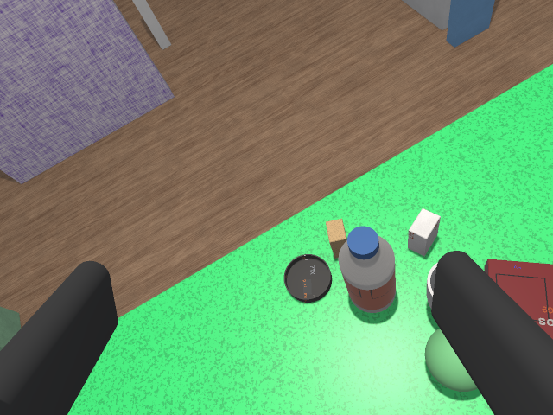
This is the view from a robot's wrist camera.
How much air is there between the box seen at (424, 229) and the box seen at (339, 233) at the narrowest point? 75 millimetres
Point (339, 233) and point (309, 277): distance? 79 millimetres
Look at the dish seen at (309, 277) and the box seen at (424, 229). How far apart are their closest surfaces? 106 millimetres
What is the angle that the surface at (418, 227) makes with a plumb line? 90 degrees
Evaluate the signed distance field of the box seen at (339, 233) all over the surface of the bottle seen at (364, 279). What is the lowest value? 26 millimetres
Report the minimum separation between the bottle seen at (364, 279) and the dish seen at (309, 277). 23 millimetres
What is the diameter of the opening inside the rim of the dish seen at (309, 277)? 60 millimetres
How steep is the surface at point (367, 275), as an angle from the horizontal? 62 degrees
